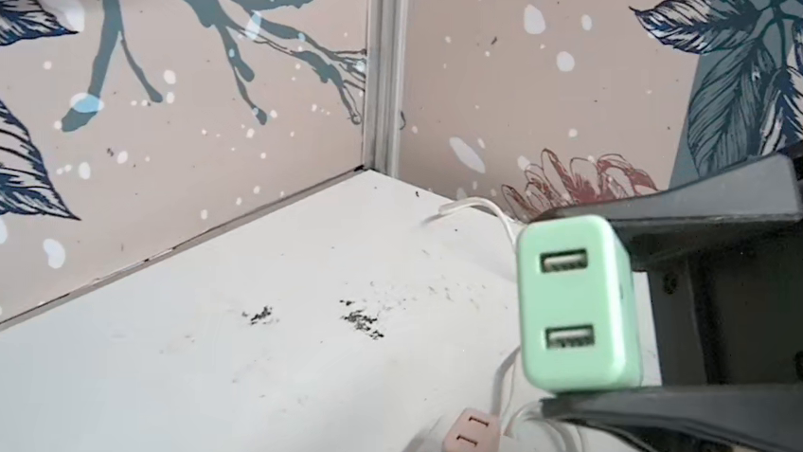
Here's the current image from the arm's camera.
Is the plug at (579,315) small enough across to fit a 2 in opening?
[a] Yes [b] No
a
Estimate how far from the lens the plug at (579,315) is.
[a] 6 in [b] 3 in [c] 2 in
a
